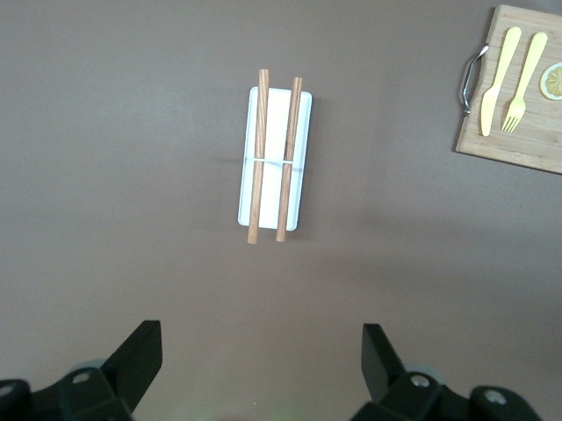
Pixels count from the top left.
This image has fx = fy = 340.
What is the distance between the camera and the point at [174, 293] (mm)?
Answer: Close to 643 mm.
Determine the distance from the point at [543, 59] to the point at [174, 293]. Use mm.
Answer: Roughly 755 mm in a straight line.
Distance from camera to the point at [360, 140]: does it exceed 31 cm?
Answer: Yep.
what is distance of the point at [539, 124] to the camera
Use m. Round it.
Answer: 0.57 m or so.
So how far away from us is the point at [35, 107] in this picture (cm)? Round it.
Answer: It's roughly 59 cm from the lens.
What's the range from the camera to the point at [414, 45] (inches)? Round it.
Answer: 22 in from the camera.
